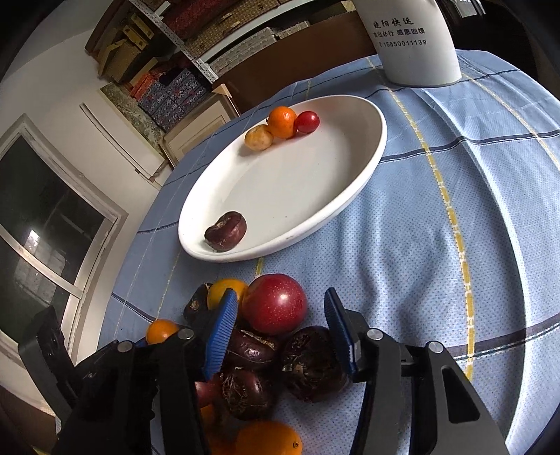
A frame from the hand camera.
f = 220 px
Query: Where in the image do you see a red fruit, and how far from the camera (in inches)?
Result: 275,303, 4.6 inches
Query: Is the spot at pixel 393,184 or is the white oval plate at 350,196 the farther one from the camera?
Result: My answer is the spot at pixel 393,184.
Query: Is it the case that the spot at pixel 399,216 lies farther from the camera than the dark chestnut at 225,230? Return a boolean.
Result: False
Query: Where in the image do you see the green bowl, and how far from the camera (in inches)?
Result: I don't see a green bowl.
